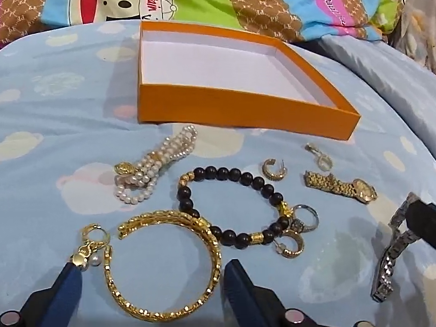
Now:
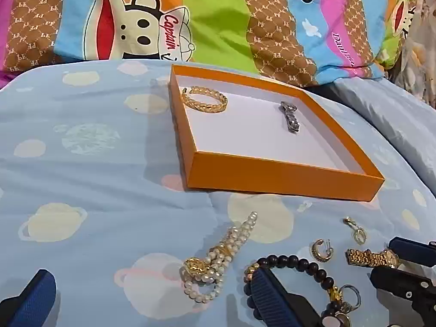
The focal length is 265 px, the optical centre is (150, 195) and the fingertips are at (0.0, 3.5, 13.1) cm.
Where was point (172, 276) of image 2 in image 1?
[107, 182]
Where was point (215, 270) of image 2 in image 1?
[143, 172]
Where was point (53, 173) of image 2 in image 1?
[22, 111]
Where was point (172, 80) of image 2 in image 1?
[140, 33]
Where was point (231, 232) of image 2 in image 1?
[163, 141]
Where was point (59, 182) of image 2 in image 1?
[26, 117]
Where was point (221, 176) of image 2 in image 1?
[173, 107]
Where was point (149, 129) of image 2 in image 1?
[113, 73]
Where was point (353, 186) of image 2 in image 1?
[324, 121]
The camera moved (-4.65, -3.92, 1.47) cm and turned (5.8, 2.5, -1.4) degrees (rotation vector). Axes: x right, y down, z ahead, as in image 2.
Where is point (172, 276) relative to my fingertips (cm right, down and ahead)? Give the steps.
Match in image 1: (107, 182)
Lens distortion: small
Corrected for the turn = (107, 182) rotated by (-5.8, -2.5, 1.4) degrees = (95, 208)
Shift in x = 95 − 172 = -77 px
Pixels from centre = 95 − 150 = -55 px
Depth = (focal length × move right − pixels from centre × move ahead) / shift = (265 × (-4.65) − (-55) × 1.47) / (-77) = (-1232.25 − (-80.85)) / (-77) = -1151.4 / (-77) = 15.0 cm
Right of the camera ≈ 1.3 cm
Down from the camera ≈ 4.8 cm
From the fingertips = (right, down, depth) − fingertips = (1.3, 4.8, 15.0) − (0.0, 3.5, 13.1) = (1.3, 1.3, 1.9) cm
Between the fingers? maybe
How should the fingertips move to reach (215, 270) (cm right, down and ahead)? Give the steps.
Match in image 1: (143, 172)
Lens distortion: small
Corrected for the turn = (143, 172) rotated by (-5.8, -2.5, 1.4) degrees = (132, 199)
Shift in x = 132 − 215 = -83 px
Pixels from centre = 132 − 150 = -18 px
Depth = (focal length × move right − pixels from centre × move ahead) / shift = (265 × (-4.65) − (-18) × 1.47) / (-83) = (-1232.25 − (-26.46)) / (-83) = -1205.79 / (-83) = 14.5 cm
Right of the camera ≈ 3.7 cm
Down from the camera ≈ 4.3 cm
From the fingertips = (right, down, depth) − fingertips = (3.7, 4.3, 14.5) − (0.0, 3.5, 13.1) = (3.7, 0.8, 1.4) cm
Between the fingers? maybe
